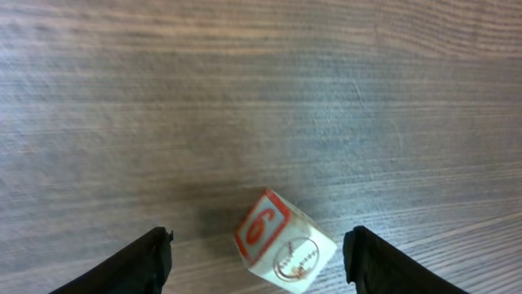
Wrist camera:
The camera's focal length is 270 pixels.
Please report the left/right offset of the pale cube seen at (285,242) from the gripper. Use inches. 0.4 inches to the right
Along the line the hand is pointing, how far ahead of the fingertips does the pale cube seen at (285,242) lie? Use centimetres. 0.6 centimetres
